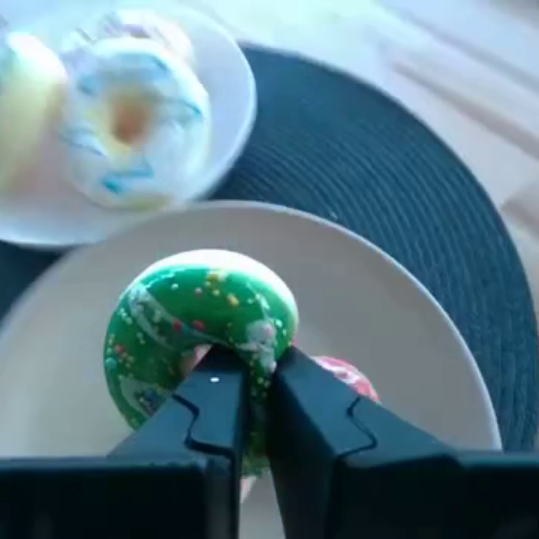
**Fingers closer to the small green sprinkled donut at pixel <207, 298> or the white plate at pixel <38, 410>?**
The small green sprinkled donut

